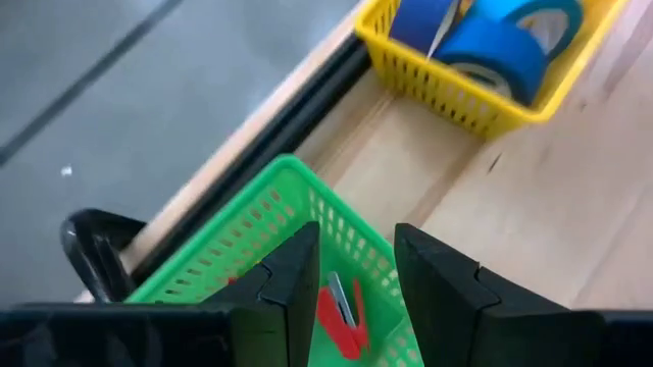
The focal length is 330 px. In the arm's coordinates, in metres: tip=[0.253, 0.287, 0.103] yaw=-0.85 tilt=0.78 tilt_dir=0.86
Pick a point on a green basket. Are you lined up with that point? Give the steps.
Green basket: at (287, 199)
Going straight down, the gripper lands at: (367, 281)
Gap right in the image ≈ -0.042 m
Gap up in the image ≈ 0.041 m
Image right, in the arm's axes = (cos(yaw), sin(yaw)) = (cos(-0.85), sin(-0.85)) = (0.660, -0.751)
Image up, in the arm's axes = (-sin(yaw), cos(yaw)) = (0.751, 0.660)
Move = gap right × image right + gap up × image up = -0.042 × (0.660, -0.751) + 0.041 × (0.751, 0.660) = (0.003, 0.059) m
Goal = tip + move = (0.253, 0.287) + (0.003, 0.059) = (0.256, 0.346) m
Length of the move = √(0.003² + 0.059²) = 0.059 m
Lined up (within 0.02 m)? 0.059 ≥ 0.02, so no
